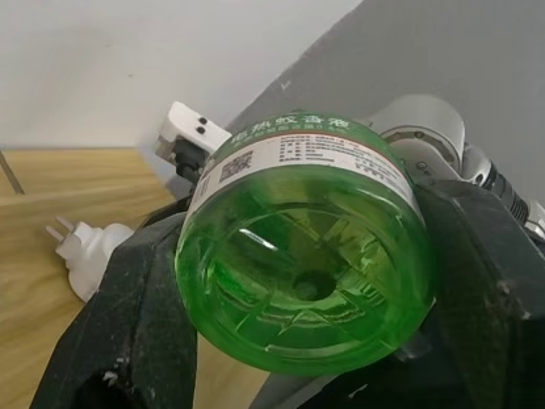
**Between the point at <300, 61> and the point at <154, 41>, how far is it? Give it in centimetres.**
30.4

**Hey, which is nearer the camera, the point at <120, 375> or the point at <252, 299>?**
point at <120, 375>

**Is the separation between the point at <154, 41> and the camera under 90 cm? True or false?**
True

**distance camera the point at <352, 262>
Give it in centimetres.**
8.8

